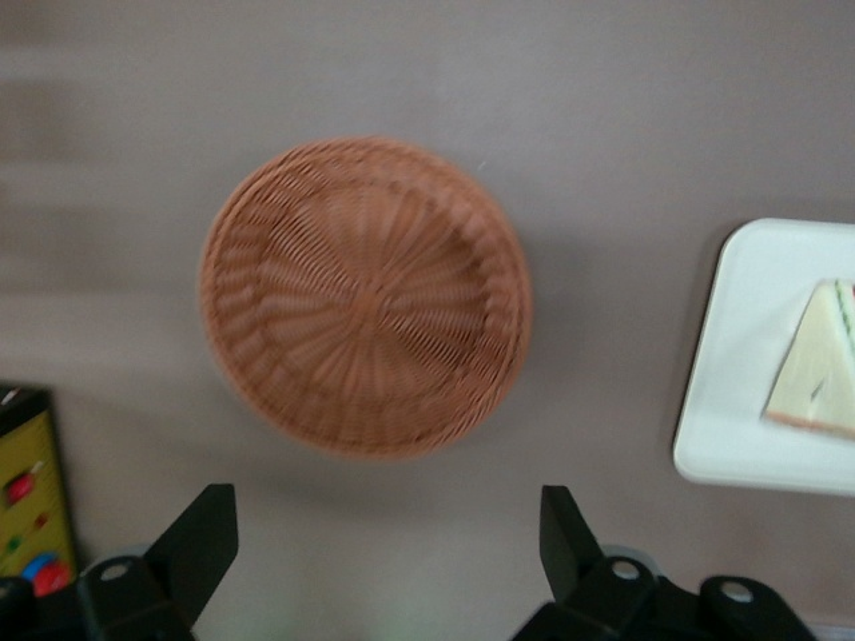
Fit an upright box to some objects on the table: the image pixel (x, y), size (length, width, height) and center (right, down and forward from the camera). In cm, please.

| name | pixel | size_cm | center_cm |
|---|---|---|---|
| brown wicker basket | [366, 297] | [28.3, 28.0, 5.9] | [-5.3, -1.4, 48.0] |

